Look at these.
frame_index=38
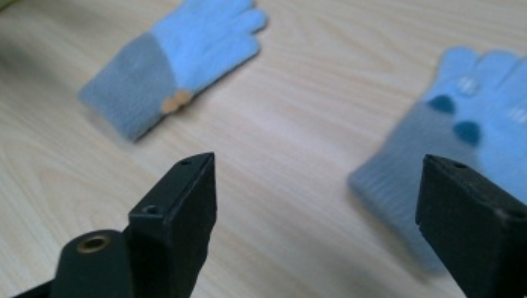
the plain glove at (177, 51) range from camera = 22.2 cm.
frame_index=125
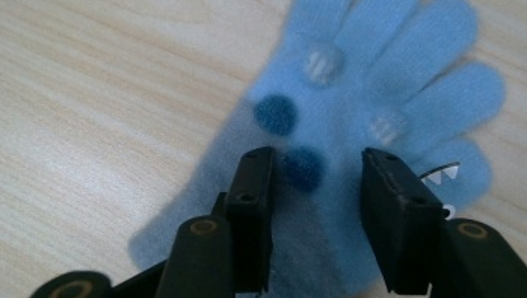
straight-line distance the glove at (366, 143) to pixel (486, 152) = 4.4 cm.
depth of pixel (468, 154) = 10.2 cm.
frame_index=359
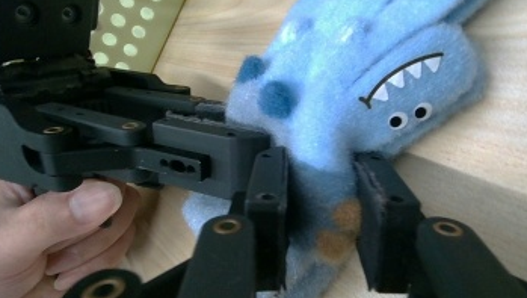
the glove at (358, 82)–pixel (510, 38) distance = 4.5 cm.
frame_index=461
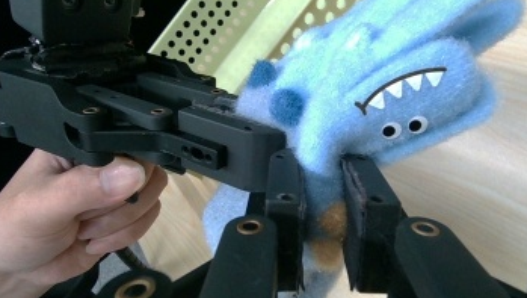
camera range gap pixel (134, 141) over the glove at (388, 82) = 4.1 cm.
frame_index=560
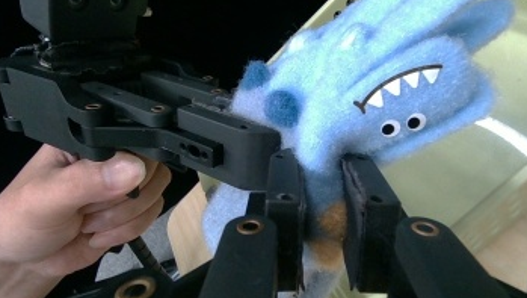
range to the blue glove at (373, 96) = 8.0 cm.
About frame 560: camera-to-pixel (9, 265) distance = 18.6 cm.
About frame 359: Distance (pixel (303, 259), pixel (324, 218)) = 1.6 cm.
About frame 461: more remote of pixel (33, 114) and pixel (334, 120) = Pixel (33, 114).
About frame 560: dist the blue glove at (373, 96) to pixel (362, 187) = 2.4 cm.
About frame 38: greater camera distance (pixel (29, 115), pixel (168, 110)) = Pixel (29, 115).
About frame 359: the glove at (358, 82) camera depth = 10.0 cm.
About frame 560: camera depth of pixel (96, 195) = 14.8 cm.
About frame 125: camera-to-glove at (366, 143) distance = 9.9 cm.
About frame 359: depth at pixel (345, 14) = 11.0 cm.
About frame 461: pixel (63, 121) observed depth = 12.7 cm.
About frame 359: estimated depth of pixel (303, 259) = 10.3 cm.
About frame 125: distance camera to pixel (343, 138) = 10.5 cm.
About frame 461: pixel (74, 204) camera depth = 14.8 cm.
